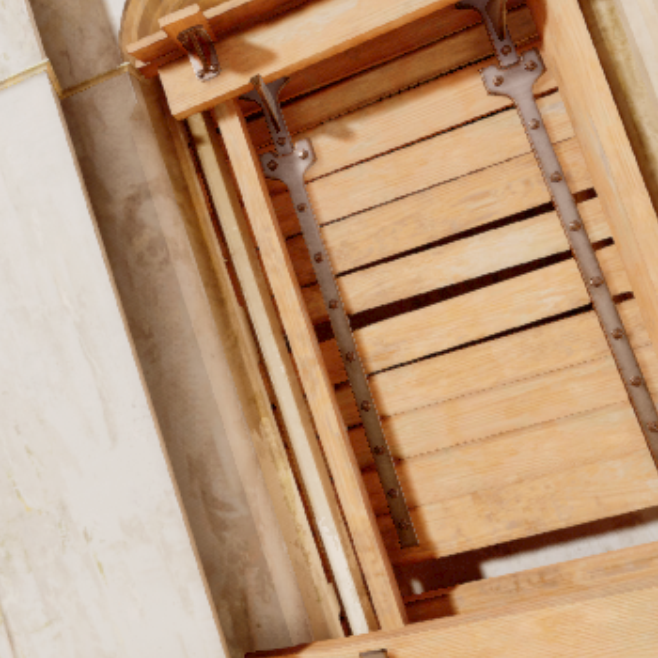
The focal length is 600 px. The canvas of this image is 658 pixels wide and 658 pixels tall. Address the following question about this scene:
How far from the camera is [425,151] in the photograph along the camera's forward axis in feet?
7.38

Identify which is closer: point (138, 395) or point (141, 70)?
point (138, 395)

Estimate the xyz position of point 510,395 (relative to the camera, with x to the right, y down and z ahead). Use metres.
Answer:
(0.64, 0.23, 2.30)

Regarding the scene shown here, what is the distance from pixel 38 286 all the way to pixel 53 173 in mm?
390

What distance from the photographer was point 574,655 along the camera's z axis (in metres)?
2.11

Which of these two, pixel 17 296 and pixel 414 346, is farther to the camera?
pixel 414 346

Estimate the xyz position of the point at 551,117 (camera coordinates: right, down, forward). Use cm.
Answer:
(78, -76, 221)

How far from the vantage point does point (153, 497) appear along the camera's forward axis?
6.49ft

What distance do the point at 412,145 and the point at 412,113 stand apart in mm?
120

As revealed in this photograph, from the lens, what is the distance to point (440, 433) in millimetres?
2326

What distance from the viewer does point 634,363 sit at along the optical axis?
224 cm

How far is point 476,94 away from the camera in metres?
2.22

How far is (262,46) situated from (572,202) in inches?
48.1

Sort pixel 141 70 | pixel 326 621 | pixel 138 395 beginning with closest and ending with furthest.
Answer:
pixel 138 395 → pixel 141 70 → pixel 326 621

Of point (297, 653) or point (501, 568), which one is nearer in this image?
point (297, 653)

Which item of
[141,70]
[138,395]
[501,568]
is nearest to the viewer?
[138,395]

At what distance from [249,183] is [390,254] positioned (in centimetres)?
59

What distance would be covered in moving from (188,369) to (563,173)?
1.51 metres

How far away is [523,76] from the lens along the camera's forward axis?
2189mm

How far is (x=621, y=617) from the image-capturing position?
2087mm

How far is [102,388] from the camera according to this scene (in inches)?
77.3

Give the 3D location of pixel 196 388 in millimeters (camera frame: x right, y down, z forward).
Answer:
(-494, 211, 2184)

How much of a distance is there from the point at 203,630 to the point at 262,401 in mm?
775
